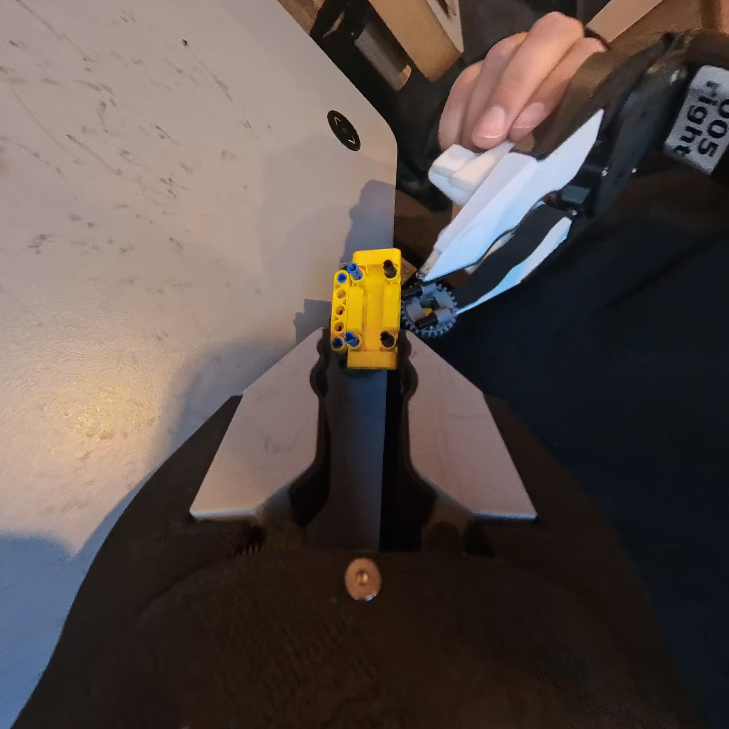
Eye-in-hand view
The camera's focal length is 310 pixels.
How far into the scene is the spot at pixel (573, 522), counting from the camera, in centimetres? Maybe 6.1 centimetres.
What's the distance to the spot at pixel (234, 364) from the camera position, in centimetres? It's about 14.5 centimetres away.
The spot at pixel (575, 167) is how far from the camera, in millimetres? 144 millimetres from the camera.
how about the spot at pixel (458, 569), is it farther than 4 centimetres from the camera Yes.
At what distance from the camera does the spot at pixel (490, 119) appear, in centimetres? It's 14.7 centimetres away.
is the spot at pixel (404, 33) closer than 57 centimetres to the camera Yes.
